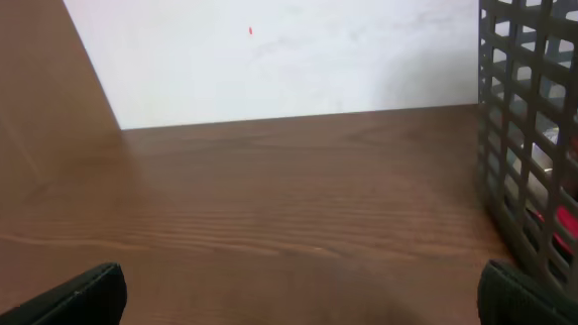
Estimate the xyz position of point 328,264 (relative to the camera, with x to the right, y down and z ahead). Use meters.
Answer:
(0.038, 0.100, 0.318)

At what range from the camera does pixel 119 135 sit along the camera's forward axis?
0.707 meters

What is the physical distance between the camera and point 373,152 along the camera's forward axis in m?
0.486

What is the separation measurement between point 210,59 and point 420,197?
45.0cm

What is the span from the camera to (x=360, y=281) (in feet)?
0.973

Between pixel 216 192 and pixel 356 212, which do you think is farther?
pixel 216 192

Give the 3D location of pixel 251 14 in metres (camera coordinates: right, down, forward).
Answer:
(-0.064, -0.254, 0.564)

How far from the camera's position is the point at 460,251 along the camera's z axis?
0.308 metres

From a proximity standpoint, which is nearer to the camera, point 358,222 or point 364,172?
point 358,222

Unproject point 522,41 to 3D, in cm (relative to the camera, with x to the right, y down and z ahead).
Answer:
(16.3, -8.4, 23.2)

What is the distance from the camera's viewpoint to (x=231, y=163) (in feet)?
1.729

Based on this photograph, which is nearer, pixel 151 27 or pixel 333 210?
pixel 333 210

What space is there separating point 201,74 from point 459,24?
45.8cm

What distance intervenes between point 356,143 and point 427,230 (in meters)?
0.208

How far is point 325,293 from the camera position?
29.1cm

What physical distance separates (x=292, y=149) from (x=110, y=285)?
45.4 centimetres

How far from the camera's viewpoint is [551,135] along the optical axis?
20.5 centimetres

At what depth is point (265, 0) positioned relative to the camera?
1.795 ft

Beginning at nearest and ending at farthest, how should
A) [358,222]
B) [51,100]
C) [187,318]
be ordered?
[187,318]
[358,222]
[51,100]

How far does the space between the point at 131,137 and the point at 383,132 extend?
51.4 cm

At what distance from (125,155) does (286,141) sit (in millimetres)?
312

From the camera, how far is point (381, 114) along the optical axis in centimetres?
59.8

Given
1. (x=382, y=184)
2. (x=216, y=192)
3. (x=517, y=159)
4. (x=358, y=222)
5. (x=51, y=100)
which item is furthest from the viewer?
(x=51, y=100)
